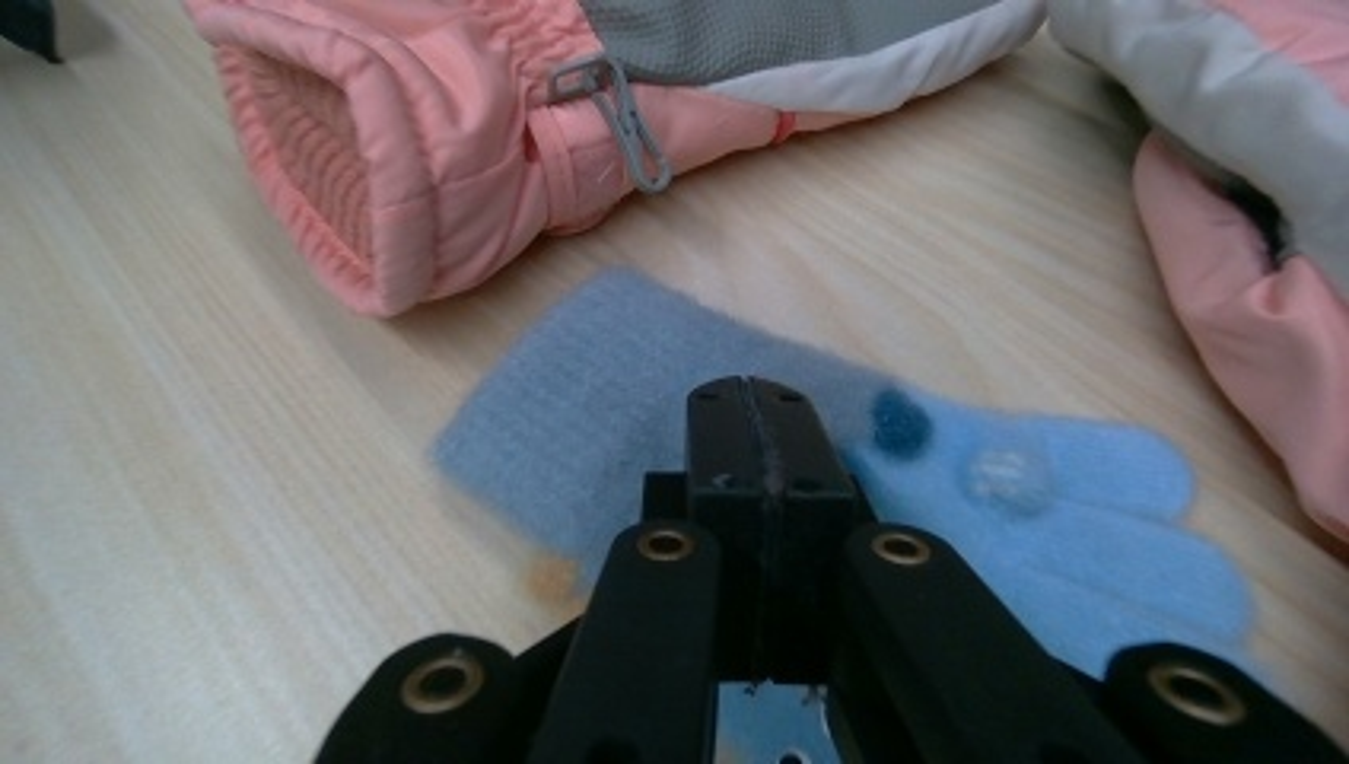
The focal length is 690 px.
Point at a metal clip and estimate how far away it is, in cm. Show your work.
Position in the image: (593, 74)
Endpoints: (566, 64), (670, 167)
Size in pixels = sqrt((670 - 566)^2 + (167 - 64)^2) = 146 px
True size: about 2.8 cm
Distance = focal length * true size / size in pixels = 690 * 2.8 / 146 = 13.2 cm
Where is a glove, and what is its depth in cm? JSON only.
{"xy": [453, 122], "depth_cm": 11.4}
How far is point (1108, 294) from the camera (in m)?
0.15
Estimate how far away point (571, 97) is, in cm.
13.4
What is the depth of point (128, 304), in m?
0.16
